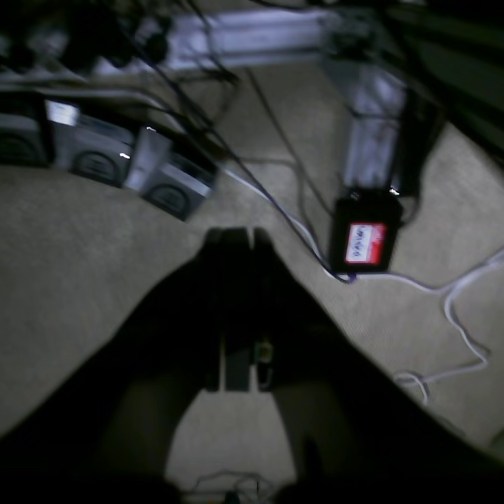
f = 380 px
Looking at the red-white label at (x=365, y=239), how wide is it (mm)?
~60 millimetres

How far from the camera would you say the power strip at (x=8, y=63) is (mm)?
~459 millimetres

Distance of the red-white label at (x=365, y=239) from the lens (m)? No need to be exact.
~0.61 metres

